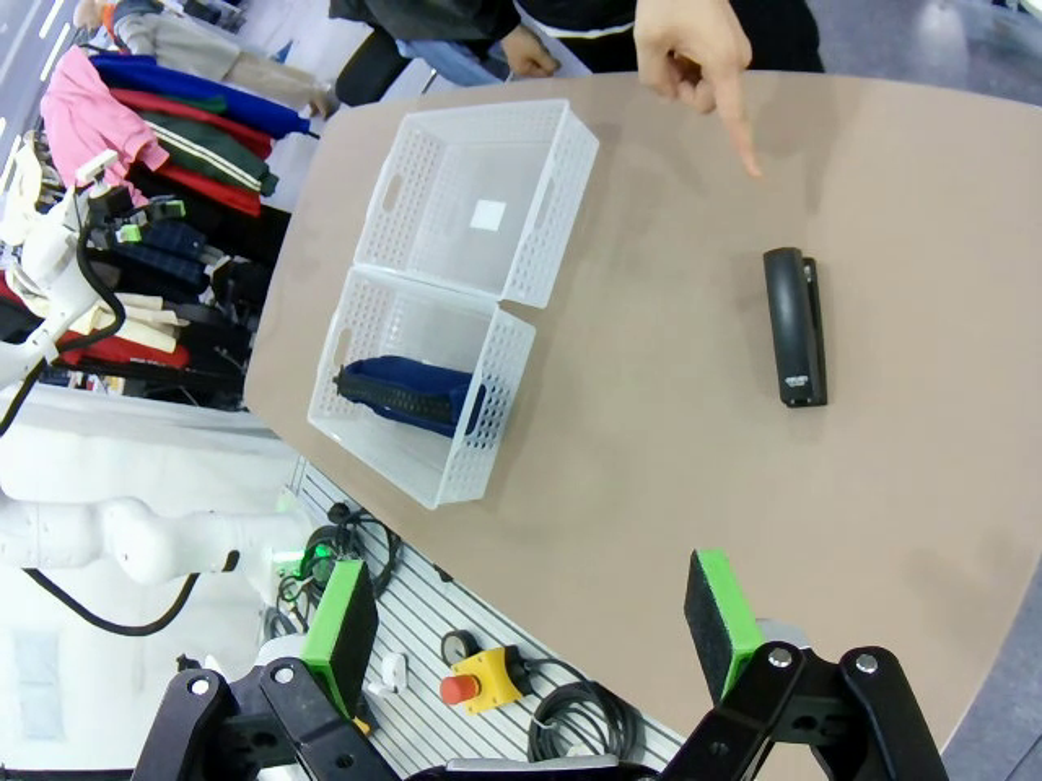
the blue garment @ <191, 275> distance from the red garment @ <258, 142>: 519 mm
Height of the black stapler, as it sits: 56 mm
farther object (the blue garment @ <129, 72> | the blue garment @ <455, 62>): the blue garment @ <455, 62>
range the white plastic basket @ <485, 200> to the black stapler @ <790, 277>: 409 mm
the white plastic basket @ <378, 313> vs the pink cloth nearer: the white plastic basket
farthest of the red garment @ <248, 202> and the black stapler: the red garment
